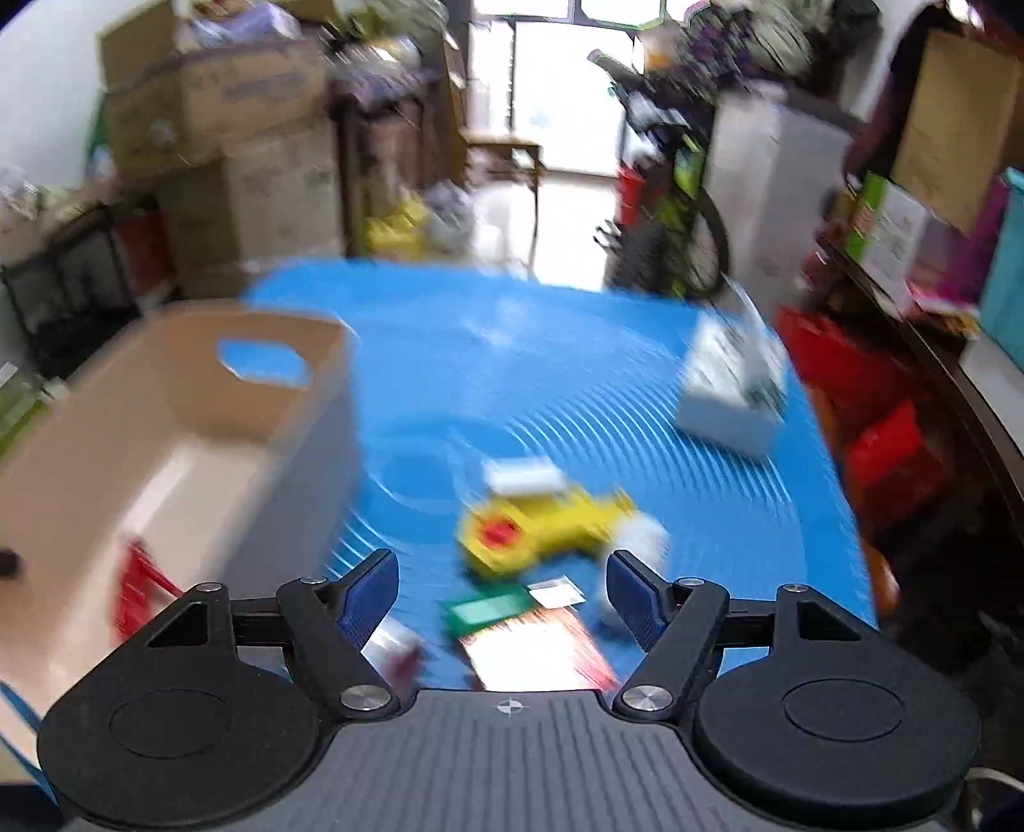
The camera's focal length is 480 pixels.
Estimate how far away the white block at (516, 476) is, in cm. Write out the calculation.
True size ≈ 5.3 cm
Edges: (482, 479), (565, 474)
Size in the image = √((565 − 482)² + (479 − 474)²) = 83 px
Depth = focal length × true size ÷ size in the image = 480 × 5.3 ÷ 83 = 30.7 cm
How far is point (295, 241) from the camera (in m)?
0.956
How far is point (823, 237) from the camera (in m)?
0.952
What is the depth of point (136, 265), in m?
0.766
